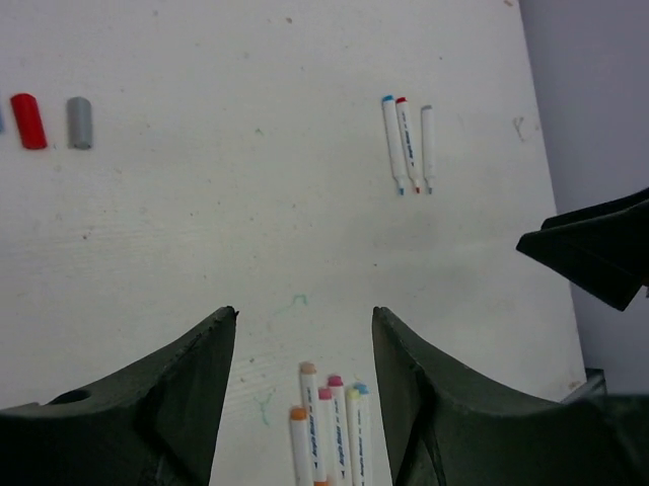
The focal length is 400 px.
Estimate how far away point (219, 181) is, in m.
0.31
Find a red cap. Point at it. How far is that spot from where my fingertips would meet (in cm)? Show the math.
Where the fingertips would meet: at (308, 311), depth: about 14.8 cm
Red cap: at (23, 103), depth: about 22.8 cm
Forward = object depth - fingertip depth = 22.8 - 14.8 = 8.0 cm
Right of the fingertips: about -17.1 cm
Down from the fingertips: about -10.8 cm
Straight-line distance = sqrt(forward^2 + right^2 + down^2) = sqrt(8.0^2 + (-17.1)^2 + (-10.8)^2) = 21.7 cm
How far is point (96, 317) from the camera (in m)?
0.24
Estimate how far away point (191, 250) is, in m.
0.29
